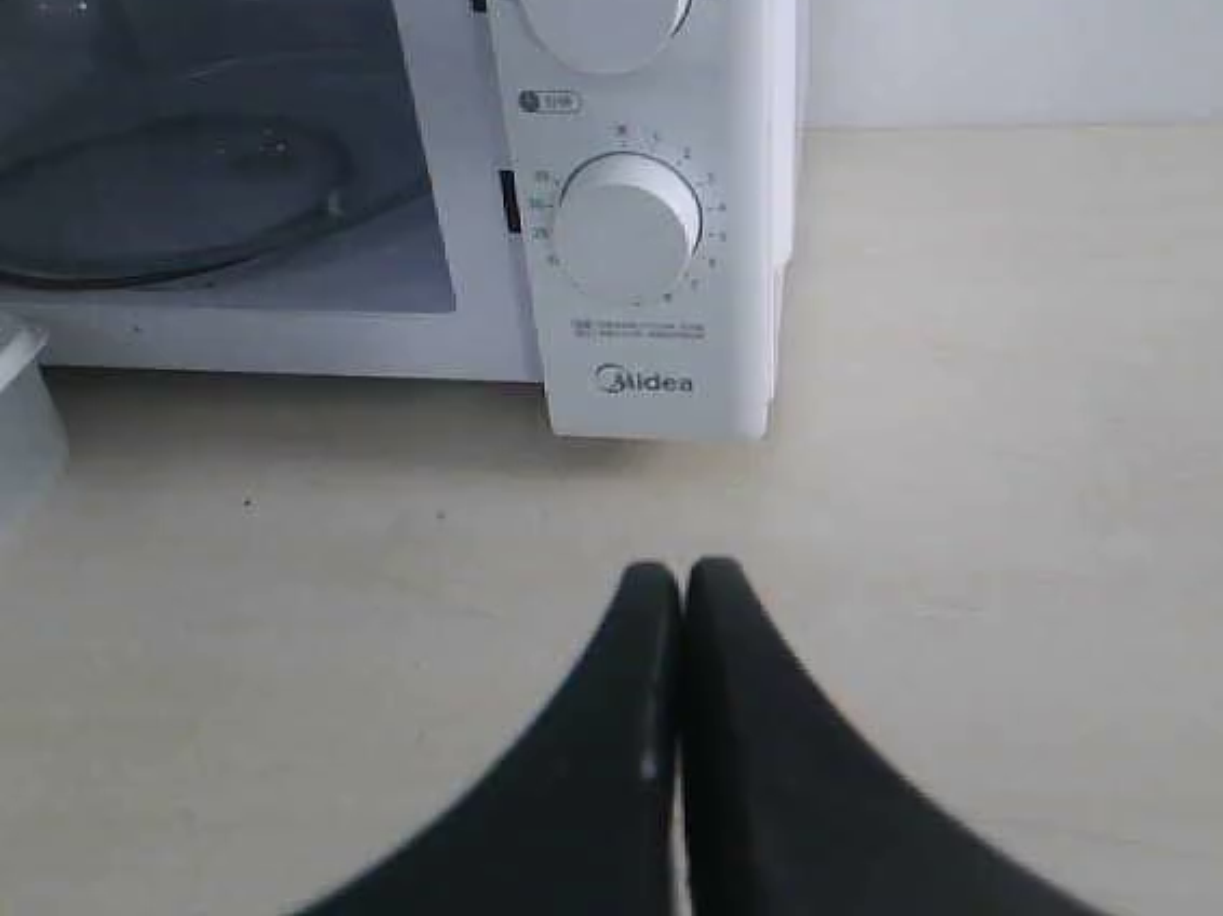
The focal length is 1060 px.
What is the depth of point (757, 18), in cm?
30.9
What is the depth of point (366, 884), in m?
0.06
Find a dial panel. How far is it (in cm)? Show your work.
Position in the image: (625, 225)
Endpoints: (593, 303), (656, 161)
Size in pixels = sqrt((656 - 593)**2 + (303 - 161)**2) = 155 px
Actual size ~ 5.2 cm
Distance = focal length * actual size / size in pixels = 1060 * 5.2 / 155 = 35.6 cm
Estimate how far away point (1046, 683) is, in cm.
32.6
